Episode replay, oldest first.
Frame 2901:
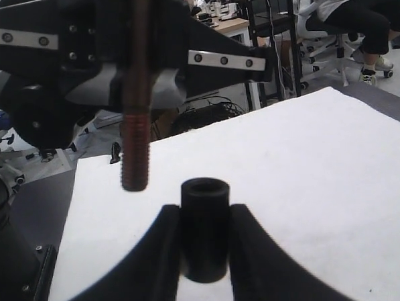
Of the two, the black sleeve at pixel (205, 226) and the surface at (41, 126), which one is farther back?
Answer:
surface at (41, 126)
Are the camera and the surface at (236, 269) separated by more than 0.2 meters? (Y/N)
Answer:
N
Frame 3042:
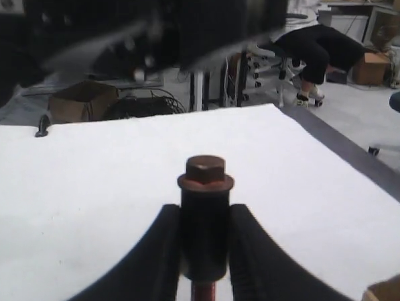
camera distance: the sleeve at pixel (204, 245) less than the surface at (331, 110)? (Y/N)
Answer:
Y
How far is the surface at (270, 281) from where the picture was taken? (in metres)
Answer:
0.072
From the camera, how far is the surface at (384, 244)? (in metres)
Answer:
0.410
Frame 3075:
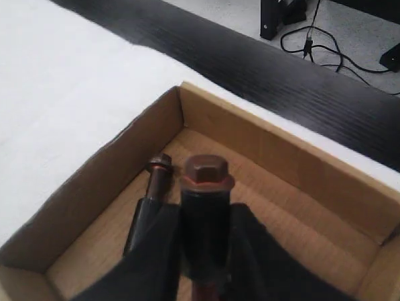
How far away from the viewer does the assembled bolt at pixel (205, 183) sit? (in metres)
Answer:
0.109
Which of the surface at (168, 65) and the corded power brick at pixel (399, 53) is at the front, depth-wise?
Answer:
surface at (168, 65)
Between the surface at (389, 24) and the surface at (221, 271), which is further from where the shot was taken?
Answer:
surface at (389, 24)
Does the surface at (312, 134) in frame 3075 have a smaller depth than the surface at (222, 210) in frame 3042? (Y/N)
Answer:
N
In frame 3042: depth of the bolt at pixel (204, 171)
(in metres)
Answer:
0.108
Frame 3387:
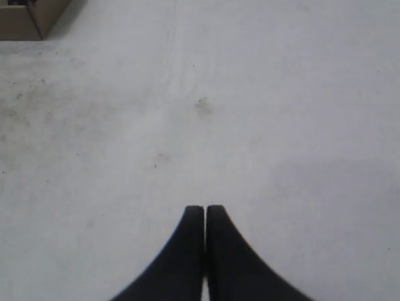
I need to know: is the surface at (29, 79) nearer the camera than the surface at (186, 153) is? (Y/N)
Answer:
N
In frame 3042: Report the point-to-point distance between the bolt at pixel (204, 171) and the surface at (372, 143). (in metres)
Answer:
2.208
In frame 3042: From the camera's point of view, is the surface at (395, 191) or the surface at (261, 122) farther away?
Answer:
surface at (261, 122)
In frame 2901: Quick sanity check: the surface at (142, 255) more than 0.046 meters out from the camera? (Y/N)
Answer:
Y
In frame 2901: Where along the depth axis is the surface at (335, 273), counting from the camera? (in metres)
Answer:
0.354
